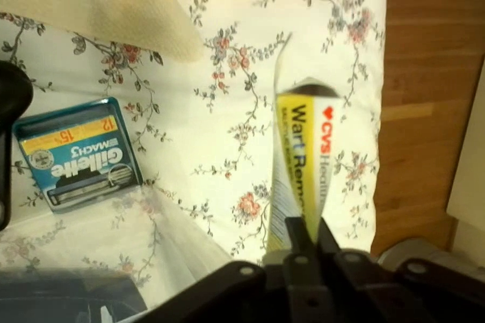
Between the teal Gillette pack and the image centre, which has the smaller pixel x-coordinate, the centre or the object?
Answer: the object
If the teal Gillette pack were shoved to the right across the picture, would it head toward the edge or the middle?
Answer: the middle
